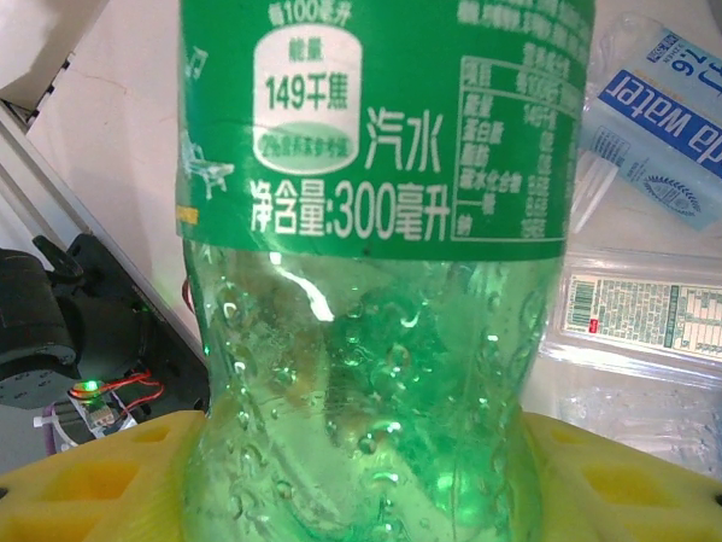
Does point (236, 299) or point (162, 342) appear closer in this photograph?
point (236, 299)

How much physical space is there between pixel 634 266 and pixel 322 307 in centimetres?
19.1

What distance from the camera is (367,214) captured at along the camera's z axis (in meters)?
0.06

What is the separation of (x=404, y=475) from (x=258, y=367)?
0.03m

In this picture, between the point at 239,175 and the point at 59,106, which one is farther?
the point at 59,106

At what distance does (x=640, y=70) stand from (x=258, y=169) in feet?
0.73

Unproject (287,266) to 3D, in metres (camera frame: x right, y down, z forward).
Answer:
(-0.010, -0.001, 0.065)

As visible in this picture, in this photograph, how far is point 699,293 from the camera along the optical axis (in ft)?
0.65

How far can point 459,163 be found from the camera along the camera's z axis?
6.2 centimetres

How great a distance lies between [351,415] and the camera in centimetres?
7.0

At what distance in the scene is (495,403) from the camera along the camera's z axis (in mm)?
75

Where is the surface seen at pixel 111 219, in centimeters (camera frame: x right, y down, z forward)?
(-21.4, -4.5, 40.1)

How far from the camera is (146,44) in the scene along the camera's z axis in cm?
40.8

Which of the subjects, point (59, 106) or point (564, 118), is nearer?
point (564, 118)

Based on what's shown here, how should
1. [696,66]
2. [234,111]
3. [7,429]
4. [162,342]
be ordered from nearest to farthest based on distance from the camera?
[234,111]
[696,66]
[162,342]
[7,429]

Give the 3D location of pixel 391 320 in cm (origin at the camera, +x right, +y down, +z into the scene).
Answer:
(0.4, 0.7, 6.7)

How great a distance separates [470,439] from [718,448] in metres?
0.21

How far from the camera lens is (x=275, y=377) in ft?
0.23

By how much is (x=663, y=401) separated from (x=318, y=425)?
9.79 inches

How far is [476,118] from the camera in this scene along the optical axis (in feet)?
0.20

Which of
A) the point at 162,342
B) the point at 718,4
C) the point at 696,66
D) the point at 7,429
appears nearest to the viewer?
the point at 696,66

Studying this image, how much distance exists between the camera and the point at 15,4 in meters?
0.44

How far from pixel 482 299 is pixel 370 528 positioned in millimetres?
38
